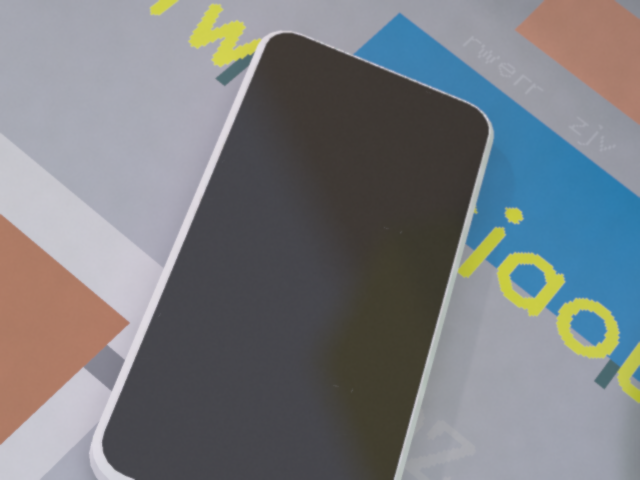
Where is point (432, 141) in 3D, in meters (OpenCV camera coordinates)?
(0.032, -0.028, 0.412)

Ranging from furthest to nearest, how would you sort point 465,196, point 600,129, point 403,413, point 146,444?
point 600,129, point 465,196, point 403,413, point 146,444

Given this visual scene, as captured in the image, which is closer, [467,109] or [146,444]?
[146,444]

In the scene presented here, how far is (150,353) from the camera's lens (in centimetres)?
35.3

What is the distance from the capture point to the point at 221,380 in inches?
13.93

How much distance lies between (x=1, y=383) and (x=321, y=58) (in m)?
0.135

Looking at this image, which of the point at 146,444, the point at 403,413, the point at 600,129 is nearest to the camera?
the point at 146,444

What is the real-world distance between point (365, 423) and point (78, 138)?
110mm

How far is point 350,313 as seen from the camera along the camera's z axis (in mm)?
374

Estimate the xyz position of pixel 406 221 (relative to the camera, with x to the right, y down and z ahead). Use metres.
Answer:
(0.023, -0.005, 0.394)

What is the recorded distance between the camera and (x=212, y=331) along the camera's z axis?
0.360m

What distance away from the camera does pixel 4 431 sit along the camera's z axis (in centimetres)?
34.1

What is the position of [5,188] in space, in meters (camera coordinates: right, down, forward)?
(-0.081, -0.013, 0.376)

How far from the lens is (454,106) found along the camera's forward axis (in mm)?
421

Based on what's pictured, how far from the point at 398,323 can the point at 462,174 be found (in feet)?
0.180

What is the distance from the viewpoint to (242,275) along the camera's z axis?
37.1cm

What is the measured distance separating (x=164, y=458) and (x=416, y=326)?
77mm

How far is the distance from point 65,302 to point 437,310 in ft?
0.315

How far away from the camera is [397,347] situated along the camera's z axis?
372mm

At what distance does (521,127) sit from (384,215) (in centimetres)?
6.5

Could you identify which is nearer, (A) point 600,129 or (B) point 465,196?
(B) point 465,196

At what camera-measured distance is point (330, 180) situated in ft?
1.295
